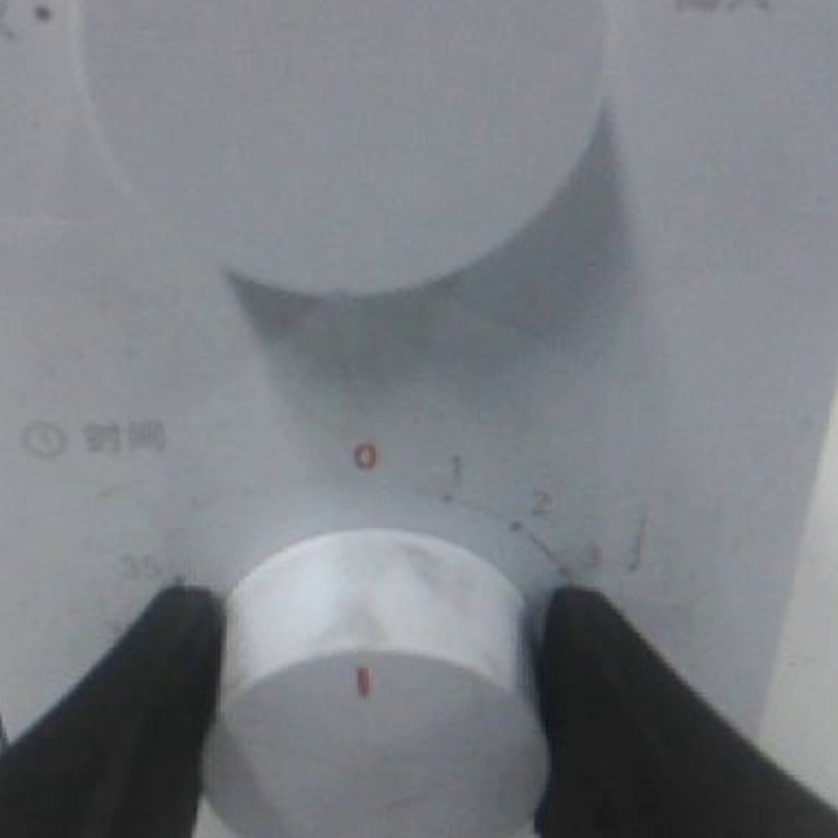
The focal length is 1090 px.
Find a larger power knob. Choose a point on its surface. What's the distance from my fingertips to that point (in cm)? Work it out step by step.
Where the fingertips would meet: at (378, 668), depth: about 12.0 cm
Larger power knob: at (343, 84), depth: about 7.6 cm
Forward = object depth - fingertip depth = 7.6 - 12.0 = -4.4 cm
Right of the fingertips: about -0.2 cm
Down from the fingertips: about -5.2 cm
Distance = sqrt(forward^2 + right^2 + down^2) = sqrt((-4.4)^2 + (-0.2)^2 + (-5.2)^2) = 6.8 cm
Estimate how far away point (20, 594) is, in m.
0.121
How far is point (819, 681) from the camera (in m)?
0.261
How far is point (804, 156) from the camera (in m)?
0.095
